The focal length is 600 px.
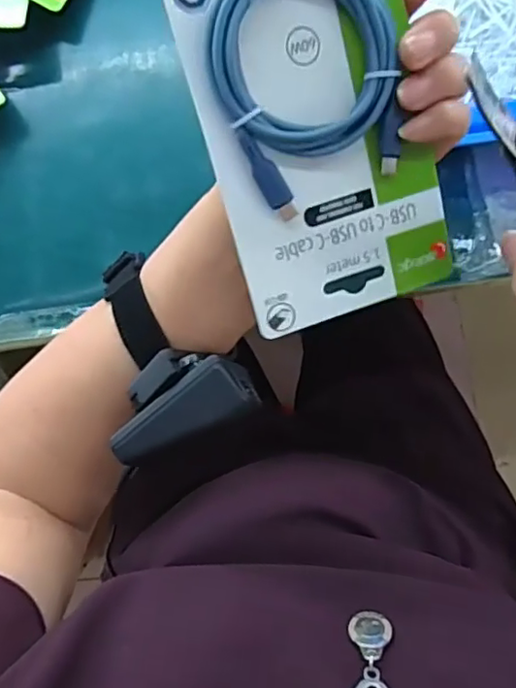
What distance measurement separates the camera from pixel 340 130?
25.7 centimetres

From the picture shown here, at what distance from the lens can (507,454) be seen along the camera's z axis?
3.572 feet

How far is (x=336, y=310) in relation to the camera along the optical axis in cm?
28.6

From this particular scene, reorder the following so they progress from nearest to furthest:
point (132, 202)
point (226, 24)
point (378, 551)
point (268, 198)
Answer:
point (226, 24) < point (268, 198) < point (378, 551) < point (132, 202)

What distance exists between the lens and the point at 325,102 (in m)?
0.260

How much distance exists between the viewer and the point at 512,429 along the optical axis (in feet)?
3.534

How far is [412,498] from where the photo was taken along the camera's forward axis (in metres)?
0.427

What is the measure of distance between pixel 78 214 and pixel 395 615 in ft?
1.118

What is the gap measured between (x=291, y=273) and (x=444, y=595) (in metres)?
0.163

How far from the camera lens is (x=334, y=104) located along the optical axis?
0.261 meters

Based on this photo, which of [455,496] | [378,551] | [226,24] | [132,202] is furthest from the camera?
[455,496]

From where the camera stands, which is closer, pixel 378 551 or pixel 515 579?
pixel 378 551

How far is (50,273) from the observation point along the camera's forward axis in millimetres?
436

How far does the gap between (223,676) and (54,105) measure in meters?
0.410

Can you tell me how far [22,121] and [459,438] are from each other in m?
0.469

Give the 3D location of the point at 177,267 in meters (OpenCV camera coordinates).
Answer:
(-0.039, -0.037, 0.289)

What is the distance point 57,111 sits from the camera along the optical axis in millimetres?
456

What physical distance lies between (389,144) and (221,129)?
0.245 ft

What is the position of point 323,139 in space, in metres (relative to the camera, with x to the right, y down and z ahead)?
(0.028, -0.088, 0.257)

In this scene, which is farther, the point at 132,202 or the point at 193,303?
the point at 132,202

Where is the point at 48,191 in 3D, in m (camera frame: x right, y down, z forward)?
(-0.157, -0.114, 0.449)

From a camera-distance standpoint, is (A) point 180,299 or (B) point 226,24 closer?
(B) point 226,24
